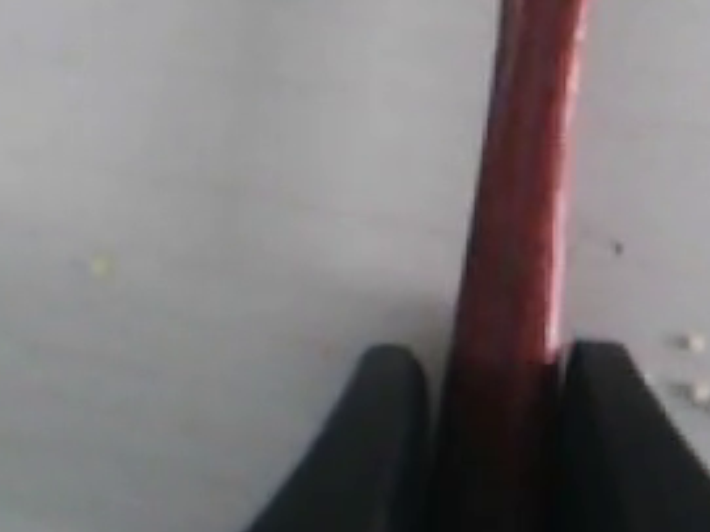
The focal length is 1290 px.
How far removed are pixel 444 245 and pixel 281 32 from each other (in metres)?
0.027

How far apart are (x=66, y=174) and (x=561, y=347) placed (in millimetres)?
53

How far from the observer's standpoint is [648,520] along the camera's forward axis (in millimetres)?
88

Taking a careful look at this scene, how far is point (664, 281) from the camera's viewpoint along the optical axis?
0.419 feet

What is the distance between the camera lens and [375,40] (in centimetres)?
12.9

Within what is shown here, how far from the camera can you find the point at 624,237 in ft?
0.419

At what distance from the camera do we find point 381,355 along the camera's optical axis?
117mm

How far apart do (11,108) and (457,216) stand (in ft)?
0.153

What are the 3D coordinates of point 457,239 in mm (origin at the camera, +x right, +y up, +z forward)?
(10, 3, 130)

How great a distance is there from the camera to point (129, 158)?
0.441 feet

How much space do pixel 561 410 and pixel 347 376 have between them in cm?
3.3

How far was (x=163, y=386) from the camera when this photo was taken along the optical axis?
137 mm

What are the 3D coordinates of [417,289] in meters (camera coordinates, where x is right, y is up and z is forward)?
(0.006, -0.002, 0.132)

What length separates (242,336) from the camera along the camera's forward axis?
0.443 feet

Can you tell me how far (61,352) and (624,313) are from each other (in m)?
0.057

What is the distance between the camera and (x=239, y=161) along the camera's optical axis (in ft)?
0.435

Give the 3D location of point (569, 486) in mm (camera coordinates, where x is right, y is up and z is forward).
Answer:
(17, -17, 103)
